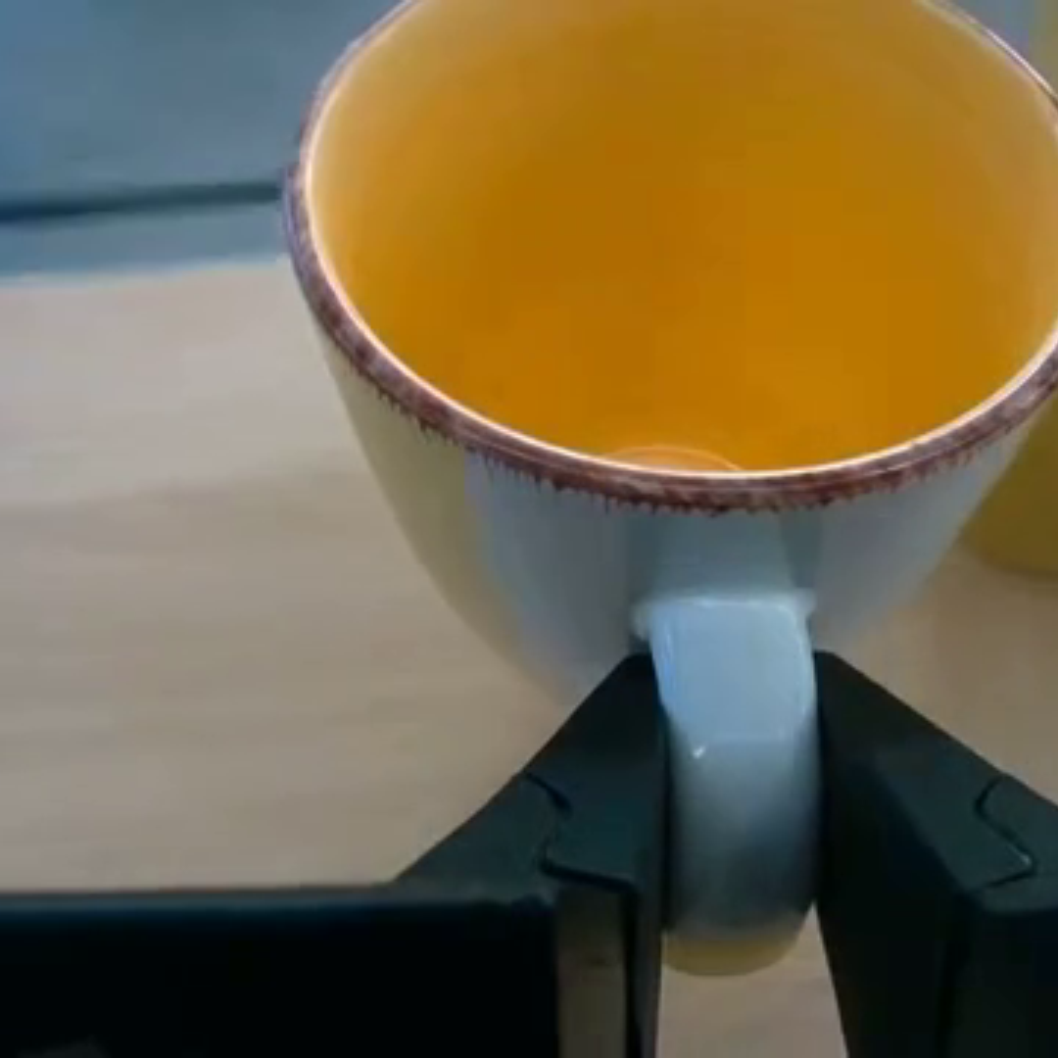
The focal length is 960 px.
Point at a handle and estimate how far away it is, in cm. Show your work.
Pixel: (727, 642)
Edges: (720, 595), (754, 969)
Size in pixels = √((754 - 720)² + (969 - 595)²) = 376 px
True size ≈ 3.5 cm
Depth = focal length × true size / size in pixels = 960 × 3.5 / 376 = 8.9 cm
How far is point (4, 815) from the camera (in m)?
0.183
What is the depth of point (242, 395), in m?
0.244
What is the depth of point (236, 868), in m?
0.181
